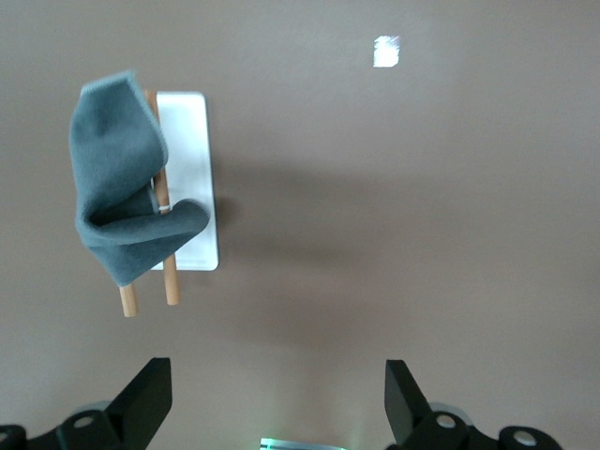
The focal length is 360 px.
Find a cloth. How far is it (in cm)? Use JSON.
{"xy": [117, 144], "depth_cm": 33.2}
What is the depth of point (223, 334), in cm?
56.7
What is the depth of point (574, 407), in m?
0.60
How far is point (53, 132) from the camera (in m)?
0.47
